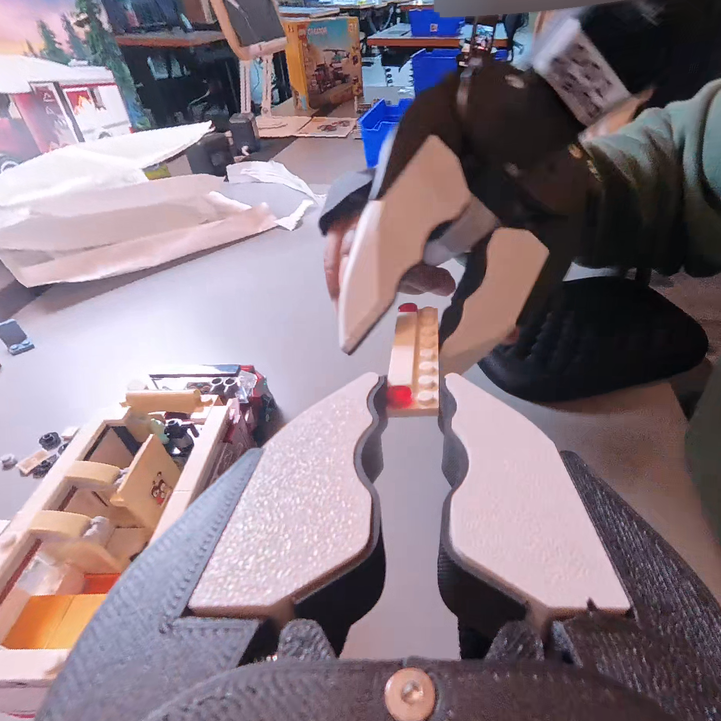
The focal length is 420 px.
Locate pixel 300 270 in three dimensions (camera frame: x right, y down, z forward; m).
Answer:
(-0.059, -0.090, 0.465)

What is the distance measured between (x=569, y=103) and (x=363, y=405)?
0.574ft

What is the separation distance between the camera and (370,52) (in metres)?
2.681

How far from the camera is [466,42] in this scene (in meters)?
2.325

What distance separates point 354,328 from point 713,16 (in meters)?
0.145

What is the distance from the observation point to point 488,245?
174 millimetres

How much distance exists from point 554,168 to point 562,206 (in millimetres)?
17

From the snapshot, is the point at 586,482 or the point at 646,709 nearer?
the point at 646,709

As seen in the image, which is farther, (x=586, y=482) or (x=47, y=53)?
(x=47, y=53)

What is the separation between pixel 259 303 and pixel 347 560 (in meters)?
0.371

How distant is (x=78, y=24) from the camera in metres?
0.565

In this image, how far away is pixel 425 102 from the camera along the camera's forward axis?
0.578 feet

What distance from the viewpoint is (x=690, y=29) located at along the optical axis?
0.438ft

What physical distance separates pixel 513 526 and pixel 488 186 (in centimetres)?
16.0

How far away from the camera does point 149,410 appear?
0.216 m

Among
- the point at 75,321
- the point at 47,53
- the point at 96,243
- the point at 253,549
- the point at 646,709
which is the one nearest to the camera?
the point at 646,709

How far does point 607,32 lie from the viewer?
0.507 ft

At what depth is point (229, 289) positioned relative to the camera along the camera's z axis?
443 millimetres

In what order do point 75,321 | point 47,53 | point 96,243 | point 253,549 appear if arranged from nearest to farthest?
point 253,549
point 75,321
point 96,243
point 47,53

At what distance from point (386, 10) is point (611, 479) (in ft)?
13.293

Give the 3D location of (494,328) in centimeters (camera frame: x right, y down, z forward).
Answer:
(5.5, -1.2, 16.6)

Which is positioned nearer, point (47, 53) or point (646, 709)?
point (646, 709)

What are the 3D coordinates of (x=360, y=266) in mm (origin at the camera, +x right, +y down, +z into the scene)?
(1, -33, 158)
